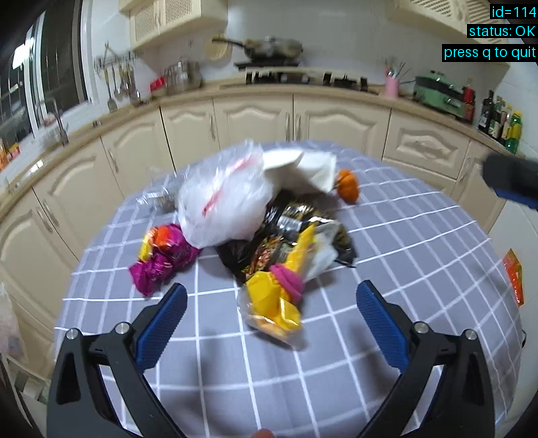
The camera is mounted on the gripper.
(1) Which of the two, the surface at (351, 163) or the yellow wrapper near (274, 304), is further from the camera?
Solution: surface at (351, 163)
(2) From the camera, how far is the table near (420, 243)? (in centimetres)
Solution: 18.3
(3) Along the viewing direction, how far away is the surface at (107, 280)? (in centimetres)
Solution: 16.4
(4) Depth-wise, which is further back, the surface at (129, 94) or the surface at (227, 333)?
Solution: surface at (129, 94)
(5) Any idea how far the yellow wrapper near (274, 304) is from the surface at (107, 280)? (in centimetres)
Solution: 18.0
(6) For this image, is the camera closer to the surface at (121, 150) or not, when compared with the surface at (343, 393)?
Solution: No.
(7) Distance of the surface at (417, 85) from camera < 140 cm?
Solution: Yes.
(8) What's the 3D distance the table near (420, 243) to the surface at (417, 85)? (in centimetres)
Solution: 111.0
